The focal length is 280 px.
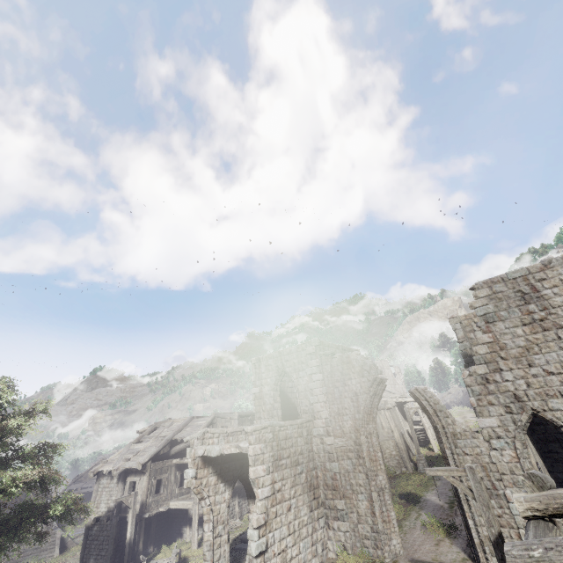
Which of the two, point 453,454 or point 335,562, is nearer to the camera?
point 453,454

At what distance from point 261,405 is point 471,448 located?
476 inches

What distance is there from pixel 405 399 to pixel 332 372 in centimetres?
1740

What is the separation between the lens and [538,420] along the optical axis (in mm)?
14922

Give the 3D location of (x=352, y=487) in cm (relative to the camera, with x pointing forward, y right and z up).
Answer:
(1456, 366, -1067)

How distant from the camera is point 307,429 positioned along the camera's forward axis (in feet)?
53.1

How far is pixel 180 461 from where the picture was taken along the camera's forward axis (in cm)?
2212

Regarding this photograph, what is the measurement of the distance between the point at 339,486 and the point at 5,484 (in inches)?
573

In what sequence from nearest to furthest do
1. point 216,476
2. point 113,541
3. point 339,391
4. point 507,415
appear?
point 507,415
point 216,476
point 339,391
point 113,541

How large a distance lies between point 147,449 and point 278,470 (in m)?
14.4

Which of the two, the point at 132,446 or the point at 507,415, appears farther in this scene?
the point at 132,446

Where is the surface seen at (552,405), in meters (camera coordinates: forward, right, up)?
(10.93, 10.54, -4.80)

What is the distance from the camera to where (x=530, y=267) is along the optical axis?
12.6 metres

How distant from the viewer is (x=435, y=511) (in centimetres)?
1581

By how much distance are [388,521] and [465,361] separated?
885 cm

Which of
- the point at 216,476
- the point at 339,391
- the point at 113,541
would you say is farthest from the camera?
the point at 113,541

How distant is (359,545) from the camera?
1348 centimetres

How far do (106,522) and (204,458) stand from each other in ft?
42.7

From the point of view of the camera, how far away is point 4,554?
12.7 metres

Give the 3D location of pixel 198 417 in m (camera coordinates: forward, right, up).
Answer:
(26.34, -7.78, -12.72)

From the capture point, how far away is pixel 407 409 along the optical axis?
2478cm

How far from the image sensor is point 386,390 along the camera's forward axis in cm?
3869

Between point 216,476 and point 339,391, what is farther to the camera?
point 339,391
